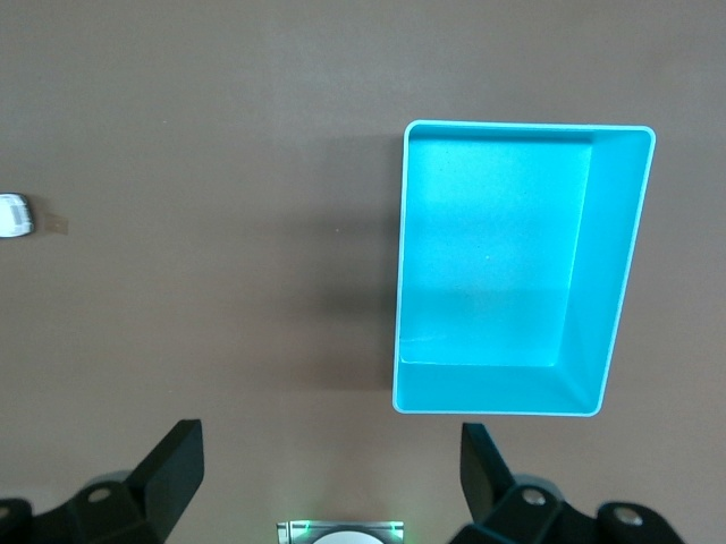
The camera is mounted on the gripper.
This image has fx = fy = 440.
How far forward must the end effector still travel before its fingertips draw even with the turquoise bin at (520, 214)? 0.386 metres
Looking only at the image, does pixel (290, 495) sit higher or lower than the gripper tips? lower
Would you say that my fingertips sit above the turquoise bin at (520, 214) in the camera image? no
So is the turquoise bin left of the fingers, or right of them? right
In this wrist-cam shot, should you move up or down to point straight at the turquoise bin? up
